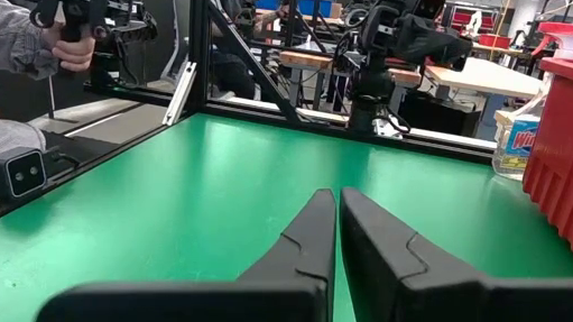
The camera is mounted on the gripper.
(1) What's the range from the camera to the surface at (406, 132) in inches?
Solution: 31 in
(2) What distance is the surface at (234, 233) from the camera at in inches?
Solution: 16 in
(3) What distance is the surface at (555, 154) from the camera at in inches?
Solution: 19 in
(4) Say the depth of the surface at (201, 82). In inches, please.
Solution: 31 in
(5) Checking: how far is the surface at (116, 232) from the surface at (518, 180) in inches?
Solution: 27 in
